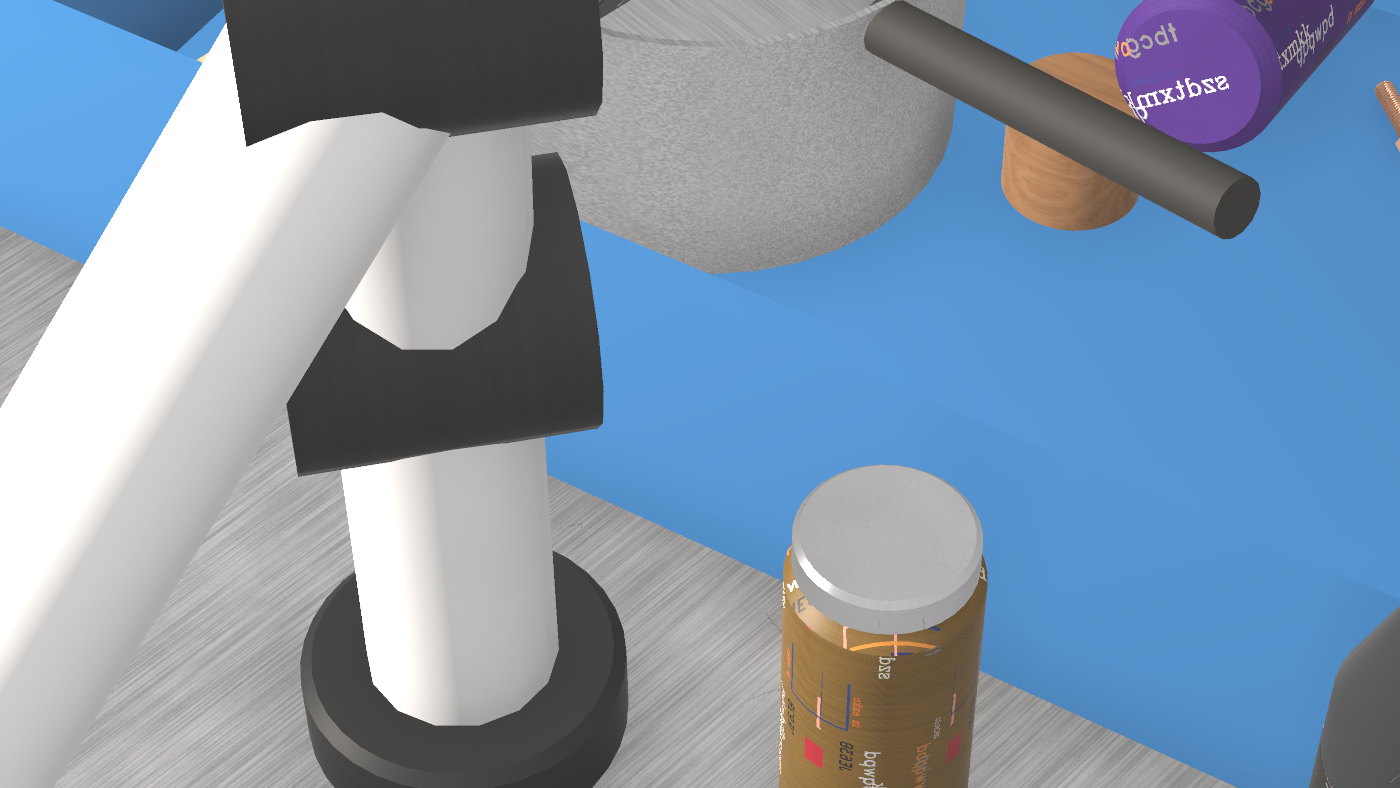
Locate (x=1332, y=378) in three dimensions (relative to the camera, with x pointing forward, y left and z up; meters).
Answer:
(1.110, -0.231, 0.006)

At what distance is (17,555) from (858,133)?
44.9 centimetres

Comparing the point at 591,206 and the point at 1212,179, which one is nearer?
the point at 1212,179

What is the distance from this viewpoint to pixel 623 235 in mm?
1142

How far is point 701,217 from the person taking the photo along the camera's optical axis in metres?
1.127

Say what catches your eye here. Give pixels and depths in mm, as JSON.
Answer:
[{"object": "jar", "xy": [881, 633], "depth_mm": 880}]

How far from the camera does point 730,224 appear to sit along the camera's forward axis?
1.130m

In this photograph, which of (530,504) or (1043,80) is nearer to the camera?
(530,504)

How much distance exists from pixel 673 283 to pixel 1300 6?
289 mm

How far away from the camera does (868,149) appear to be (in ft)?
3.699

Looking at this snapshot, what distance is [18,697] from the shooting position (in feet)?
2.507

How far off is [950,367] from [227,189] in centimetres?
43.4

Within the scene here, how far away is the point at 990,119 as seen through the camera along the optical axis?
1.207 meters

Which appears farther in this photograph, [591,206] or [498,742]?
[591,206]

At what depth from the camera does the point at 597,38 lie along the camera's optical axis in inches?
28.71

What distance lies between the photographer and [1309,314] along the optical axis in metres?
1.132

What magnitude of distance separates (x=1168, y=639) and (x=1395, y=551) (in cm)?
13.5

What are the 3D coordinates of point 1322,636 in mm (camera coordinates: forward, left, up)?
(919, -188, -73)
